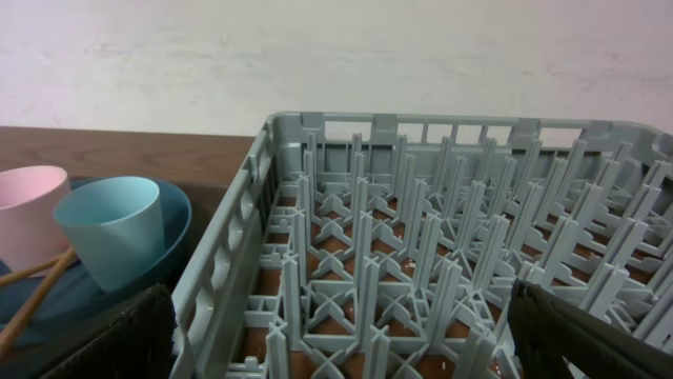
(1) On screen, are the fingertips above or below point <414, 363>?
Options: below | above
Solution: above
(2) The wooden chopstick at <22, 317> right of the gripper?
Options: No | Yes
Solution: No
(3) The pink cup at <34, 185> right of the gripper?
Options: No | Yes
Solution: No
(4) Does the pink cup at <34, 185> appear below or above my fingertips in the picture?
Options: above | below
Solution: above
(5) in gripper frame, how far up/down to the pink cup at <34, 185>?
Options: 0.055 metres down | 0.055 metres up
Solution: 0.055 metres down
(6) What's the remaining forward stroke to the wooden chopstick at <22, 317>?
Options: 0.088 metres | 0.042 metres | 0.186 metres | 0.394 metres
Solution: 0.088 metres
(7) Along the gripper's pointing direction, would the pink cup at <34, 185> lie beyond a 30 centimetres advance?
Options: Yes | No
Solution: No
